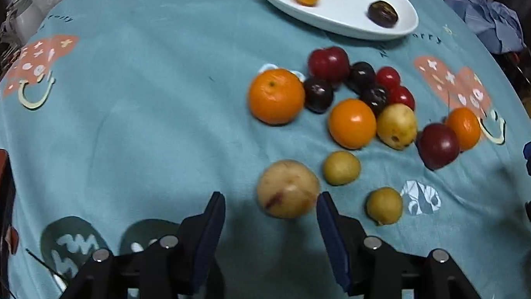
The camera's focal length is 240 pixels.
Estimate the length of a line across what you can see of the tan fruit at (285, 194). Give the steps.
True span ≈ 3.9 cm
Opposite edges: (277, 218), (297, 161)
Span in pixels = sqrt((297 - 277)^2 + (218 - 161)^2) = 60 px
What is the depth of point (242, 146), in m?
0.18
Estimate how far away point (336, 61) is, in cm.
19.8
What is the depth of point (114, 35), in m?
0.23
